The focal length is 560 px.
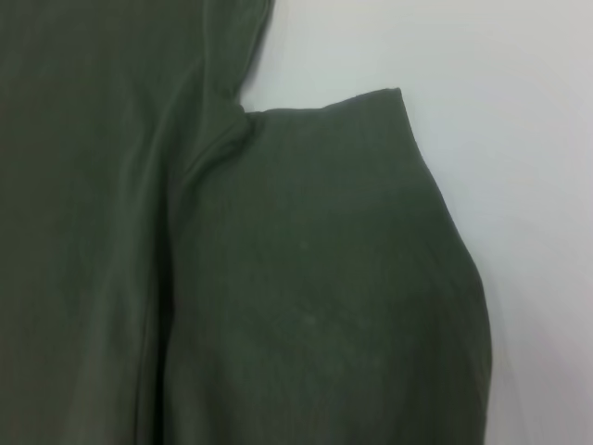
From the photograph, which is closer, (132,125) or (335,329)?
(335,329)

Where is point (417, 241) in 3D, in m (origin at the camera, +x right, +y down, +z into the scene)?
(0.047, 0.007, 0.231)

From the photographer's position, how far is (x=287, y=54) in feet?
0.938

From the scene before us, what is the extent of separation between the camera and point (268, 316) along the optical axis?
22.3 centimetres

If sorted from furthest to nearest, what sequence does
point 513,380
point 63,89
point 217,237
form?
point 63,89 > point 217,237 > point 513,380

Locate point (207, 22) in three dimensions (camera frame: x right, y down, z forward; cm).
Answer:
(-5.0, -10.6, 29.8)

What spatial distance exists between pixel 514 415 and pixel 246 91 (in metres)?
0.185

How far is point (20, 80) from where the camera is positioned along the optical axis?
299 millimetres

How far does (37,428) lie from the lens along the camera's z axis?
218mm

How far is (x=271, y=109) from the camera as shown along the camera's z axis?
0.885ft

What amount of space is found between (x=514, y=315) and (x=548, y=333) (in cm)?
1.3

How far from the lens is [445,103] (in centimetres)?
26.2

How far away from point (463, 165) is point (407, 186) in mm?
27

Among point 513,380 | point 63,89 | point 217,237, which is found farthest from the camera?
point 63,89

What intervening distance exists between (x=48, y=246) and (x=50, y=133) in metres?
0.063

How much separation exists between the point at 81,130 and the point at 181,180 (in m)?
0.065

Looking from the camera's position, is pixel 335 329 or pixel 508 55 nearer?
pixel 335 329

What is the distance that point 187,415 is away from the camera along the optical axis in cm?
20.9

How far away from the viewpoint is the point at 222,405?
0.689ft

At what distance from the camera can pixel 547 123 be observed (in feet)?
0.821

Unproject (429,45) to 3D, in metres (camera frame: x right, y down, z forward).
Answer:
(0.063, -0.087, 0.277)

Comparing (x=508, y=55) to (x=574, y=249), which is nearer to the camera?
(x=574, y=249)

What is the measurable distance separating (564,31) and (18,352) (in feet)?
0.931
